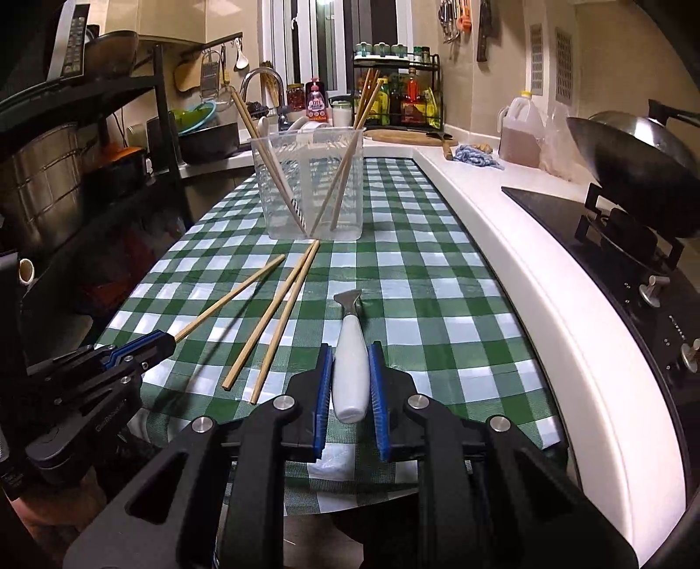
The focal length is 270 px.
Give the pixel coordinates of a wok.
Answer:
(635, 162)

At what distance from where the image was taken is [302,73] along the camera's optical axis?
3.516ft

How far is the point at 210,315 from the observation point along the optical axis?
0.808 ft

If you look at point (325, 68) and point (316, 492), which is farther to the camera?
point (325, 68)

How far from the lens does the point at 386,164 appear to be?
721 millimetres

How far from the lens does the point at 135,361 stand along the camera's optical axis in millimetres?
125

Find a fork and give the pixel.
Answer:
(350, 363)

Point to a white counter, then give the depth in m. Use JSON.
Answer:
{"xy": [547, 272], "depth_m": 0.211}

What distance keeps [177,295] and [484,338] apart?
0.35 metres

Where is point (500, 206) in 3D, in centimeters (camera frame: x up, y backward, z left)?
(11.8, -34.0, -22.2)

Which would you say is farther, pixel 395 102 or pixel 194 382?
pixel 395 102

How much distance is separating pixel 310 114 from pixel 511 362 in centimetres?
128.6

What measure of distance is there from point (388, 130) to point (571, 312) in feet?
3.35

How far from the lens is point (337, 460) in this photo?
14.9 cm

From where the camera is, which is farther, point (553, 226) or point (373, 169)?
point (373, 169)

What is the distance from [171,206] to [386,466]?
41.25 inches

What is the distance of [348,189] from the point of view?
0.33m

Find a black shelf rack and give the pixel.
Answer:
(124, 93)

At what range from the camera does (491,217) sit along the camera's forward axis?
30.5cm

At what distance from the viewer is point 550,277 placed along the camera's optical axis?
0.670 feet

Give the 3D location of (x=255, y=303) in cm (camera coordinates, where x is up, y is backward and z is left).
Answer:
(-1.8, -27.4, 10.1)
